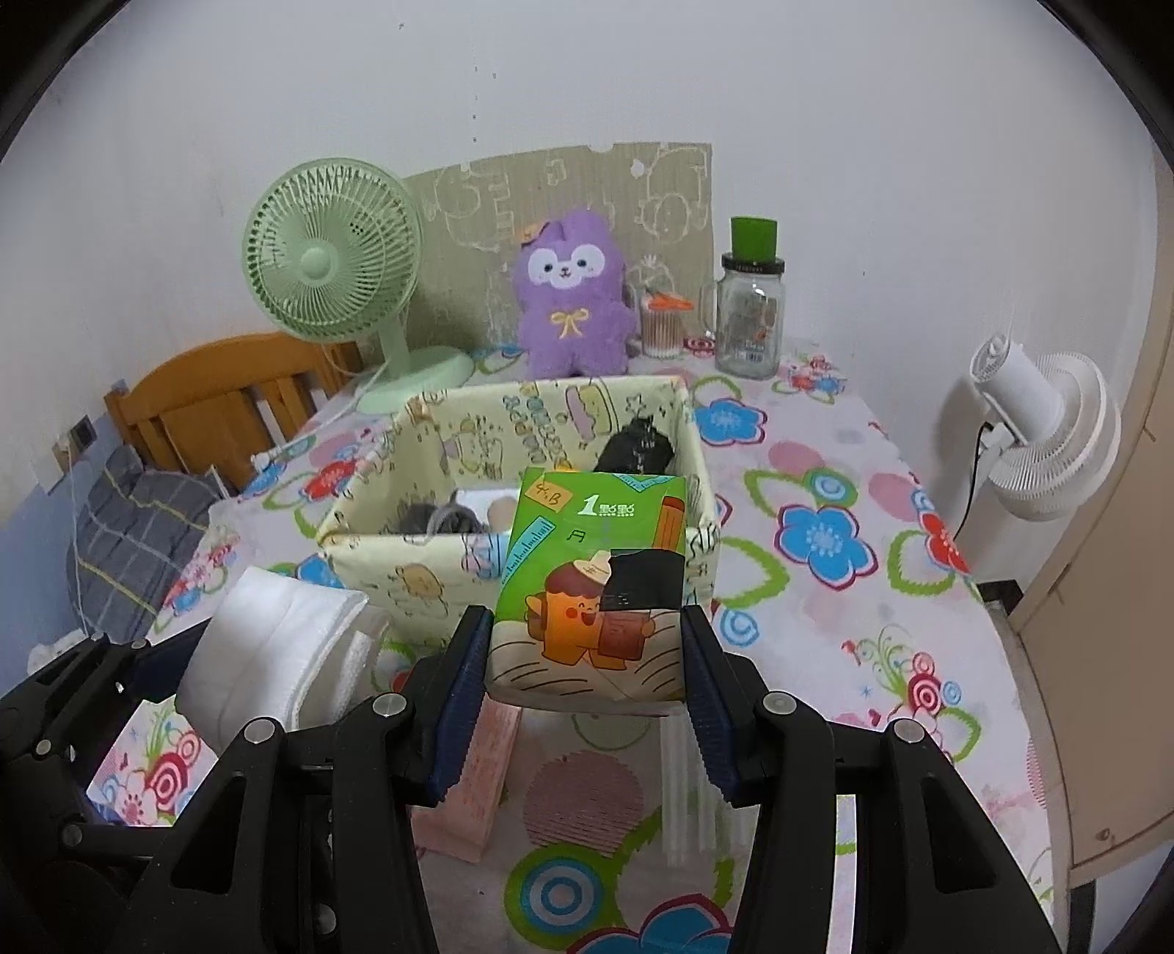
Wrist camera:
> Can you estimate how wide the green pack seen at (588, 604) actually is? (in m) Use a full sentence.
From the image, the width of the green pack seen at (588, 604) is estimated at 0.047 metres.
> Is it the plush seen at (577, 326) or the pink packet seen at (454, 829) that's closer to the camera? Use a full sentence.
Of the plush seen at (577, 326) and the pink packet seen at (454, 829), the lower depth value goes to the pink packet.
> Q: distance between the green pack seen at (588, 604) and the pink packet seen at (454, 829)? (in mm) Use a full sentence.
Taking depth into account, the green pack seen at (588, 604) and the pink packet seen at (454, 829) are 156 millimetres apart.
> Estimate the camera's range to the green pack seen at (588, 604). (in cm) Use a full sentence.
The green pack seen at (588, 604) appears at a camera distance of 11.2 centimetres.
